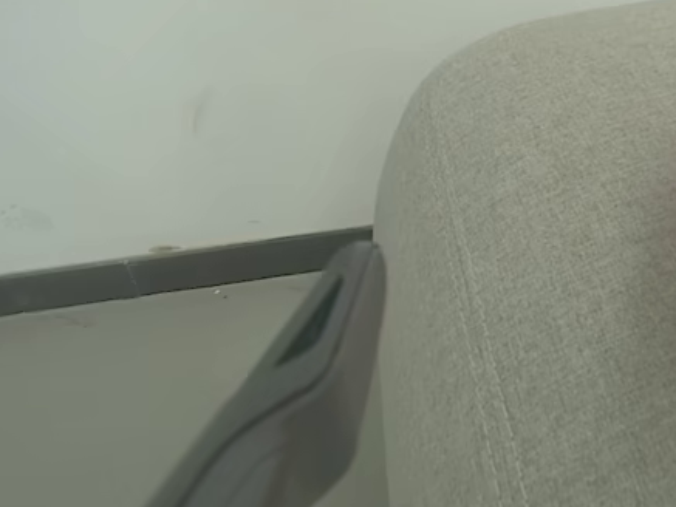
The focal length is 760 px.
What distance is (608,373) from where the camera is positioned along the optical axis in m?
0.204

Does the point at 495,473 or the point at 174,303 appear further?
the point at 174,303

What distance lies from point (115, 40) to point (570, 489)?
0.591m

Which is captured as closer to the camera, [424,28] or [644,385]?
[644,385]

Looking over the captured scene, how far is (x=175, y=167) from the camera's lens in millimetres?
752

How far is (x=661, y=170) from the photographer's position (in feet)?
0.827

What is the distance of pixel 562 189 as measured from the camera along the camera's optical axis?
26.7cm

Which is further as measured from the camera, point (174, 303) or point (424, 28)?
point (174, 303)

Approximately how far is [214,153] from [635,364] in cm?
58.6

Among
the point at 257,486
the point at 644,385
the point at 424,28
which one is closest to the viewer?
the point at 257,486

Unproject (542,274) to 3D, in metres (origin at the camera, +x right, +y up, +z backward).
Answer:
(0.067, -0.006, -0.244)

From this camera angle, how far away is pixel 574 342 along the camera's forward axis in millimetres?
218

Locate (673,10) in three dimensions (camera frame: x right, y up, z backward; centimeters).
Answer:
(16.6, 12.2, -36.4)

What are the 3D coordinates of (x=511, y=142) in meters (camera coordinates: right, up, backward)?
(0.070, 0.045, -0.306)

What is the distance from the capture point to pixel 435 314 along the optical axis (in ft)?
0.923

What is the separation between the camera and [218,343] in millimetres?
778

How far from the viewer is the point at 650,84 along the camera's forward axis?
11.80 inches

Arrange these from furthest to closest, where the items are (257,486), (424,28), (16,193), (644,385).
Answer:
(16,193)
(424,28)
(644,385)
(257,486)

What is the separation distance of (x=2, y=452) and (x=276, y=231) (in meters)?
0.305

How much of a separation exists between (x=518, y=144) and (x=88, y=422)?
0.543m

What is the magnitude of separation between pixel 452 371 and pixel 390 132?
0.496 metres

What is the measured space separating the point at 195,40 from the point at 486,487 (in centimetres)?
54.8

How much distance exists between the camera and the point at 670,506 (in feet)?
0.556
